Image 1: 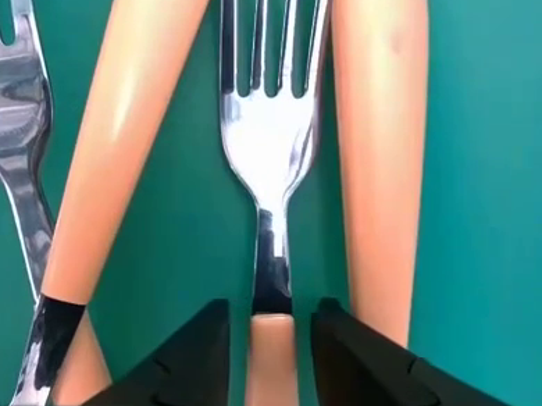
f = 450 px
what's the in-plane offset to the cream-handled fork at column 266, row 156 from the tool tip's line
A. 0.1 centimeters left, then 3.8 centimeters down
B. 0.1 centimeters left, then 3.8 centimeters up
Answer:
B.
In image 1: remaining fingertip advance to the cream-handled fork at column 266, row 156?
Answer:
0.6 centimeters
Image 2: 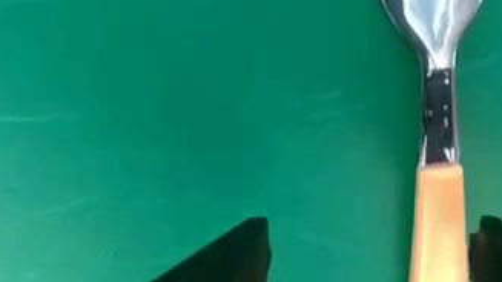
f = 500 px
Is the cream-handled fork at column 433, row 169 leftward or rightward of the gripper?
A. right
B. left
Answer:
A.
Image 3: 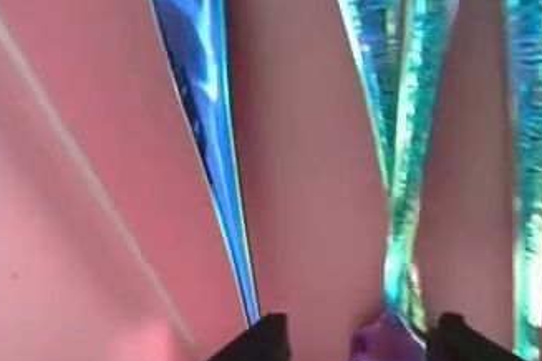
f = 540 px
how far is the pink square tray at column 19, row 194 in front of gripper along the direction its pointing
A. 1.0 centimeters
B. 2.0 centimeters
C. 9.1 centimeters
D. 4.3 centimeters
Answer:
D.
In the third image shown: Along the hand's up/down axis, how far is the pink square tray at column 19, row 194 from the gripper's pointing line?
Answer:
1.8 centimeters up
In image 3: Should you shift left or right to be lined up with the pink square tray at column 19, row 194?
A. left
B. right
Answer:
A.
